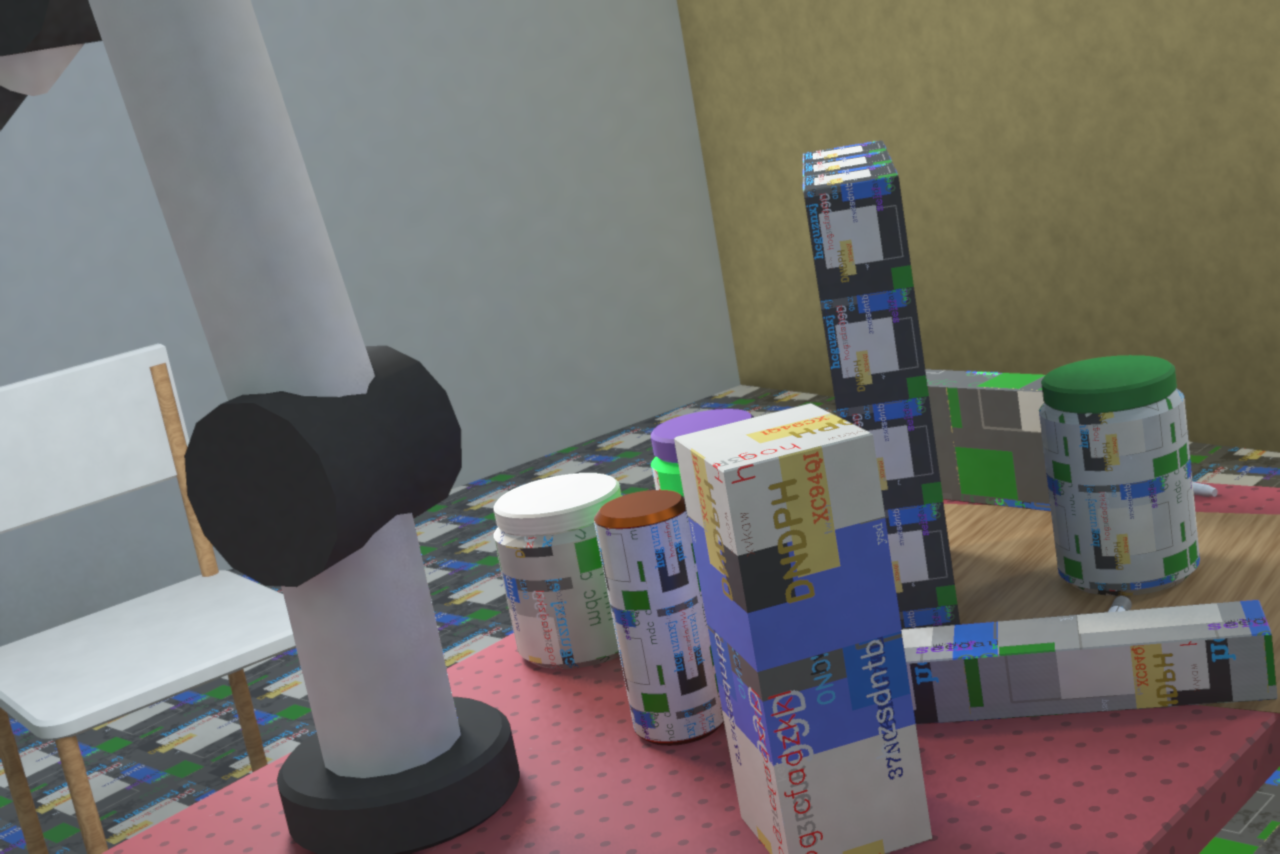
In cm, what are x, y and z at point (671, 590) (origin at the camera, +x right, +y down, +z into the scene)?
(1.7, 8.8, 90.2)

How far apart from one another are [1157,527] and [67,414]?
6.612ft

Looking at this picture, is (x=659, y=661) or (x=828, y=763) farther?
(x=659, y=661)

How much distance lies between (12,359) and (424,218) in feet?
3.83

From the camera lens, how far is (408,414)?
0.86 m

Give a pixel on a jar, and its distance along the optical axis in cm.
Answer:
(557, 570), 103.7 cm

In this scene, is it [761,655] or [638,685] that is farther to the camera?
[638,685]

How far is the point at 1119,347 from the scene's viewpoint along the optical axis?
4104 millimetres

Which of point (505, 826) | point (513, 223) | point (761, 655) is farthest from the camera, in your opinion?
point (513, 223)

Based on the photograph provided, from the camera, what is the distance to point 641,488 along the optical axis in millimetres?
4446

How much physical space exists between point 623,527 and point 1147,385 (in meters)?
0.33

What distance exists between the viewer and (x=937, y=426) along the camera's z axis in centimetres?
123.2

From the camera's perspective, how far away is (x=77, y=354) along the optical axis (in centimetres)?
410.3

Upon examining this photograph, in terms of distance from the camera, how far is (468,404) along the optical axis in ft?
15.66

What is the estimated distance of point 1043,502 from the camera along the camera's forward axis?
1185 millimetres

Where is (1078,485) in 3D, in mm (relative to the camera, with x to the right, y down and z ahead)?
(262, 35, 1005)

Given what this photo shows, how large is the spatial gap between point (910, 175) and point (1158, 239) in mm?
789

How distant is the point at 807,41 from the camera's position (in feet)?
15.30
